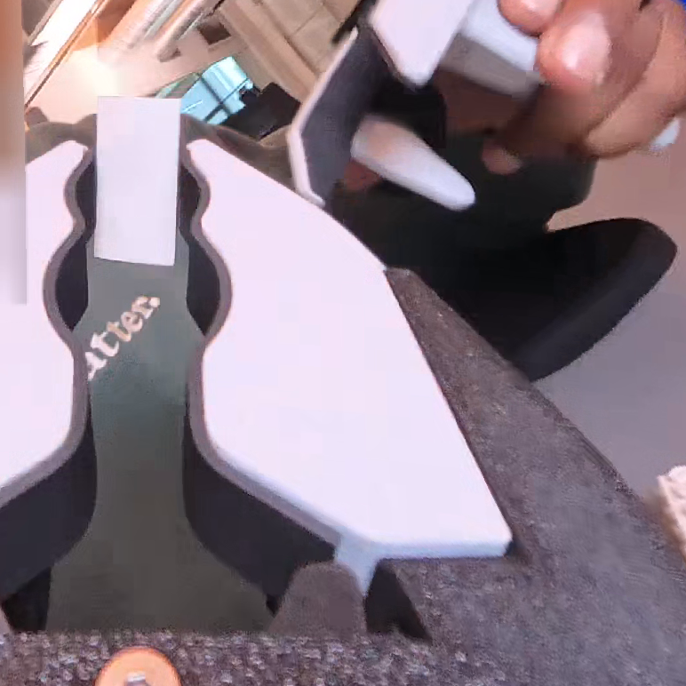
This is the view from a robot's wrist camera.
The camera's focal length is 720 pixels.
In camera coordinates, point (173, 128) has a depth of 12.9 cm.
Comparing point (102, 464) and point (21, 473), the smaller distance from the camera belongs to point (21, 473).
Ranking point (602, 164) and point (476, 418) by depth, the farther comes out as point (602, 164).
Point (675, 430) lies at roughly 28.9 cm from the camera.
Point (635, 673) sits 6.9 cm from the camera.
